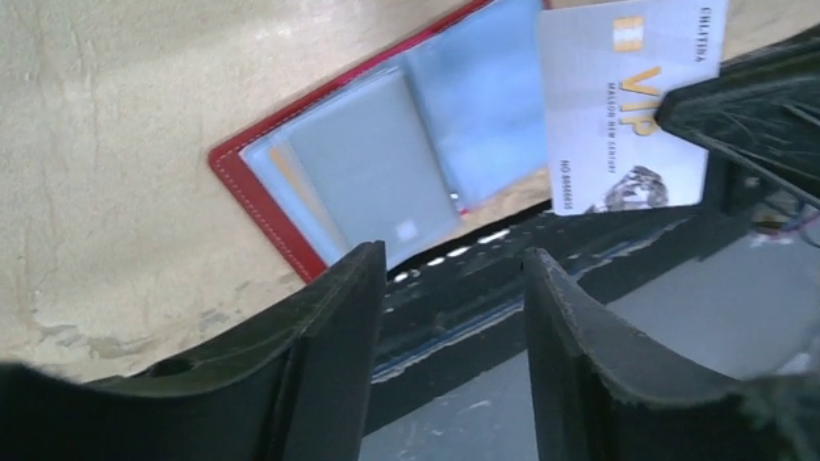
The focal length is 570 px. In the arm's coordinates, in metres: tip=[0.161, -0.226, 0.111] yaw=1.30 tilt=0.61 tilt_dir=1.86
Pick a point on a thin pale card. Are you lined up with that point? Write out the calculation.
Thin pale card: at (631, 49)
Going straight down, the gripper lands at: (331, 112)
Offset right in the image ≈ 0.068 m
Offset up in the image ≈ 0.041 m
Image right, in the arm's axes = (cos(yaw), sin(yaw)) = (cos(1.30), sin(1.30)) = (0.267, 0.964)
Image up, in the arm's axes = (-sin(yaw), cos(yaw)) = (-0.964, 0.267)
Move = offset right × image right + offset up × image up = 0.068 × (0.267, 0.964) + 0.041 × (-0.964, 0.267) = (-0.021, 0.076) m
Goal = tip + move = (0.161, -0.226) + (-0.021, 0.076) = (0.140, -0.150) m
Length of the move = √((-0.021)² + 0.076²) = 0.079 m
Lined up (within 0.02 m)? 0.079 ≥ 0.02, so no
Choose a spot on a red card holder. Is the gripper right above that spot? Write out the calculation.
Red card holder: at (225, 158)
Going straight down, the gripper lands at: (331, 112)
Offset right in the image ≈ -0.041 m
Offset up in the image ≈ -0.012 m
Image right, in the arm's axes = (cos(yaw), sin(yaw)) = (cos(1.30), sin(1.30)) = (0.267, 0.964)
Image up, in the arm's axes = (-sin(yaw), cos(yaw)) = (-0.964, 0.267)
Move = offset right × image right + offset up × image up = -0.041 × (0.267, 0.964) + (-0.012) × (-0.964, 0.267) = (0.001, -0.043) m
Goal = tip + move = (0.161, -0.226) + (0.001, -0.043) = (0.162, -0.269) m
Length of the move = √(0.001² + (-0.043)²) = 0.043 m
Lined up (within 0.02 m)? 0.043 ≥ 0.02, so no
